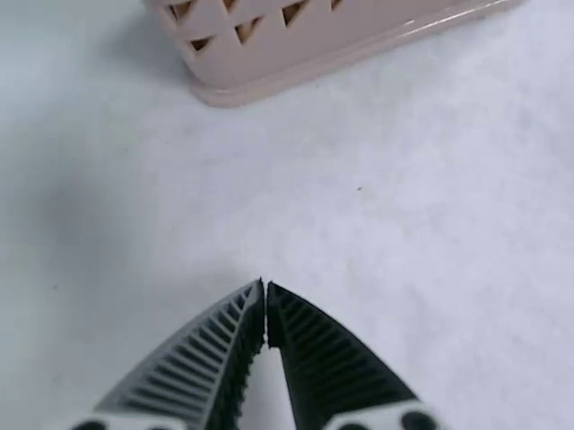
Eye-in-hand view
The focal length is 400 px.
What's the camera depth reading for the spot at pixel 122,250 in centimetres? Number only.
15.2
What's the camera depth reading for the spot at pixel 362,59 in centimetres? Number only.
15.2
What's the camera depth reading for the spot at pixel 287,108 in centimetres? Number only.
15.3
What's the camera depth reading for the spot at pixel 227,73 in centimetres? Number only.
14.1
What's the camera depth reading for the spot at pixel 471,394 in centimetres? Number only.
12.5
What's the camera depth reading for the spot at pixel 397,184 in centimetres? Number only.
14.1
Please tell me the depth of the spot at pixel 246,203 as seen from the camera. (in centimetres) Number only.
14.9
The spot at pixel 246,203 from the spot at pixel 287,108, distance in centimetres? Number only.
3.9
